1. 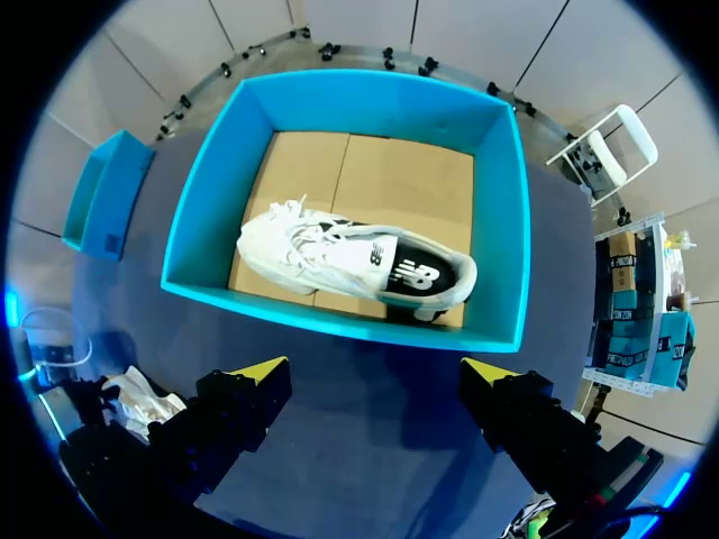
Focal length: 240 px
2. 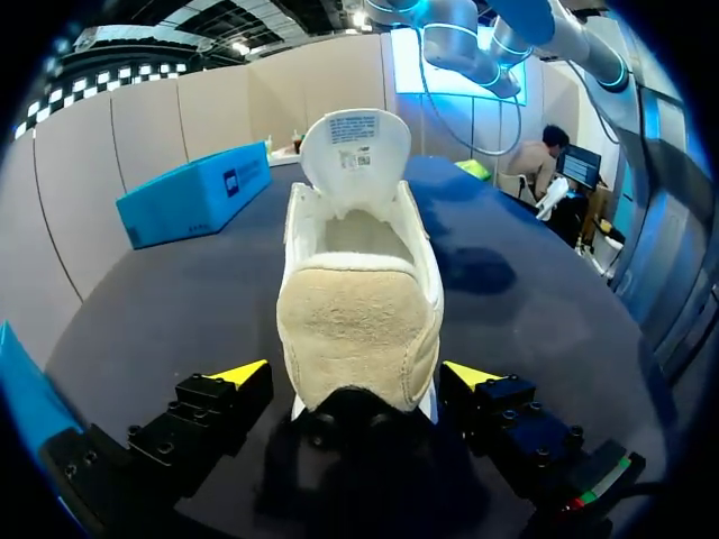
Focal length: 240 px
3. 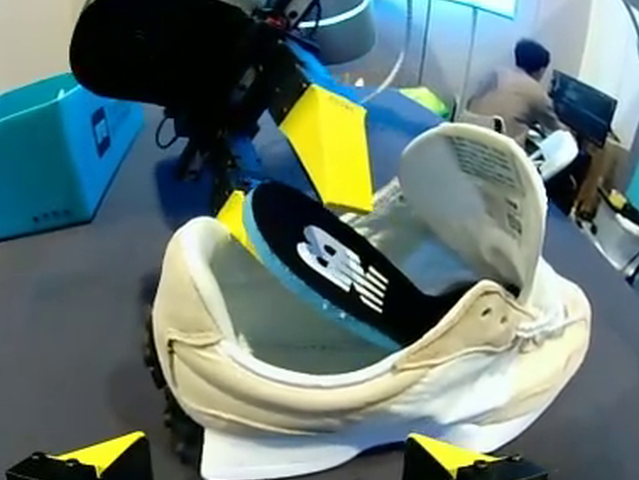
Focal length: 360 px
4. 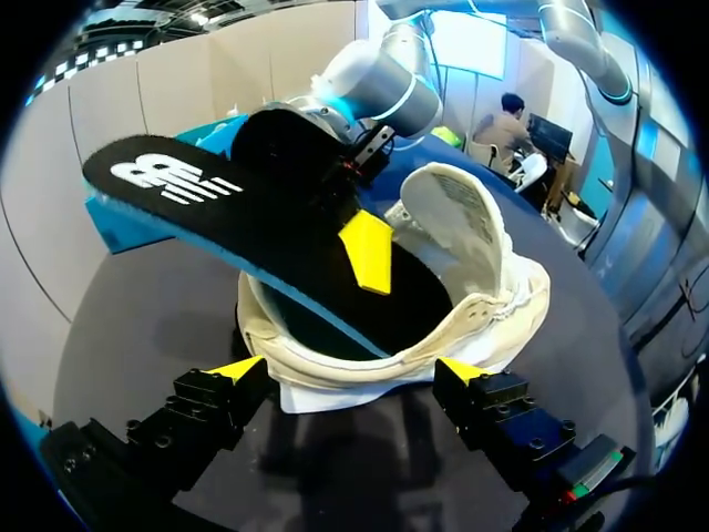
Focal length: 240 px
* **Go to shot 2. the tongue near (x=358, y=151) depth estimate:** 14.8 cm
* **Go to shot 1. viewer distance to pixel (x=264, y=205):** 32.8 cm
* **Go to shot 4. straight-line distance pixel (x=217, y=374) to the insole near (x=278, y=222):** 7.1 cm
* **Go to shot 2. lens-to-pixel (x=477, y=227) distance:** 34.3 cm
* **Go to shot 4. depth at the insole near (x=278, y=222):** 10.2 cm
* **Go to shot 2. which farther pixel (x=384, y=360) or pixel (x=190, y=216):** Pixel (x=190, y=216)
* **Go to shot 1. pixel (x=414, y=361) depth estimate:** 31.4 cm
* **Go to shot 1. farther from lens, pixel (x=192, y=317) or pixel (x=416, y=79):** Pixel (x=192, y=317)
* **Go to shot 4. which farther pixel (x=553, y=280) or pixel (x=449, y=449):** Pixel (x=553, y=280)
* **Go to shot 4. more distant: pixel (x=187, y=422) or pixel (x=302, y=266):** Pixel (x=302, y=266)
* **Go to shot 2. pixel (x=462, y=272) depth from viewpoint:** 25.4 cm
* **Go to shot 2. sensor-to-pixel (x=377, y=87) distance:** 169.3 cm
